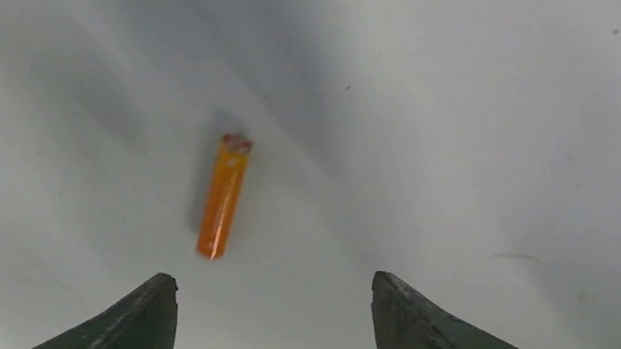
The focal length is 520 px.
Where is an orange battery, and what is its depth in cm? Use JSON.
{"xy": [235, 144], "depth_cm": 16.3}
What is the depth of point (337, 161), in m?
0.166
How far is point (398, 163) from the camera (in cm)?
16.4
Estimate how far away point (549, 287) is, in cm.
17.6
